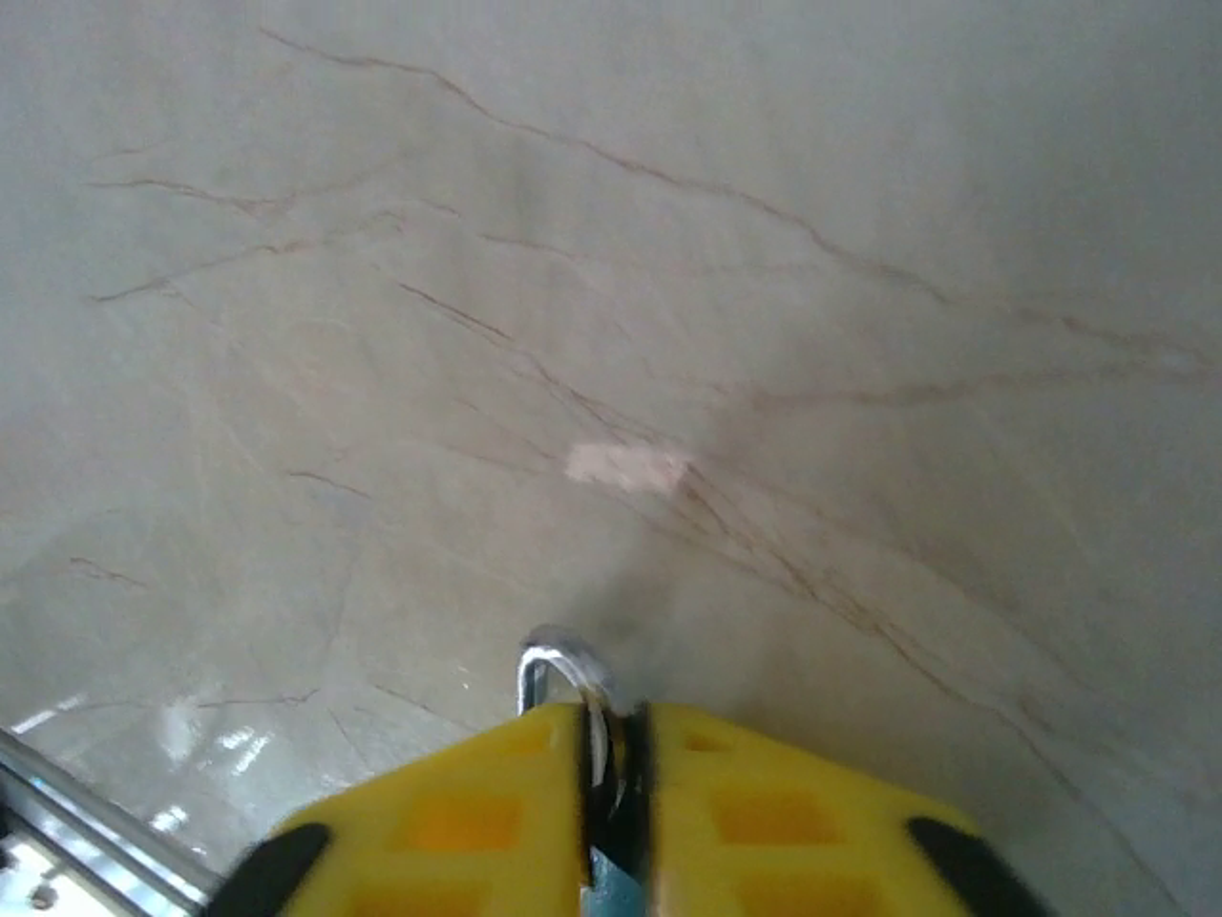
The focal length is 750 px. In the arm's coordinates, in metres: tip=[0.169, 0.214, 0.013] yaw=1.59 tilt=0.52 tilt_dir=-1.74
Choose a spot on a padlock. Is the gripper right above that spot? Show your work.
Padlock: at (550, 654)
Where the gripper would land: (639, 712)
Offset right in the image: about -0.012 m
Offset up in the image: about 0.007 m
Image right, in the arm's axes = (cos(yaw), sin(yaw)) = (cos(1.59), sin(1.59)) = (-0.019, 1.000)
Image up, in the arm's axes = (-sin(yaw), cos(yaw)) = (-1.000, -0.019)
Move = offset right * image right + offset up * image up = -0.012 * (-0.019, 1.000) + 0.007 * (-1.000, -0.019) = (-0.007, -0.012) m
Goal = tip + move = (0.169, 0.214) + (-0.007, -0.012) = (0.162, 0.202) m
Distance to move = sqrt((-0.007)^2 + (-0.012)^2) = 0.014 m
Lined up (within 0.02 m)? 0.014 < 0.02, so yes
